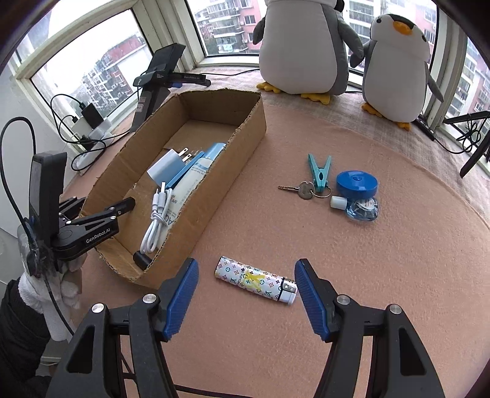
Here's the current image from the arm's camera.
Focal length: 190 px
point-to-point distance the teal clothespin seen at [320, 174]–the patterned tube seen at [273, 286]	13.3 centimetres
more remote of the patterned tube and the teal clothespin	the teal clothespin
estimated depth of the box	30.3 centimetres
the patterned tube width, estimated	2.3 centimetres
